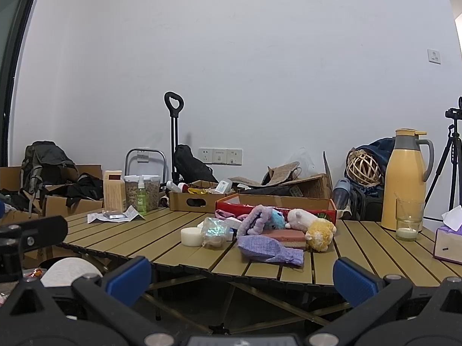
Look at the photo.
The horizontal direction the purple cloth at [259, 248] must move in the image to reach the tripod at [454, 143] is right.
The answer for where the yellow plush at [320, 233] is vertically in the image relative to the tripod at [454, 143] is down.
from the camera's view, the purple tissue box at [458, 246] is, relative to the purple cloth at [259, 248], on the right.
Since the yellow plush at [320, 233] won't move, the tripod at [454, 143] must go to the left in the image to meet it.
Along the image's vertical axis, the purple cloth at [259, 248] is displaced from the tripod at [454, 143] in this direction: down.
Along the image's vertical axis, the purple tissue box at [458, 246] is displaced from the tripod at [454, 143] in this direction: down.
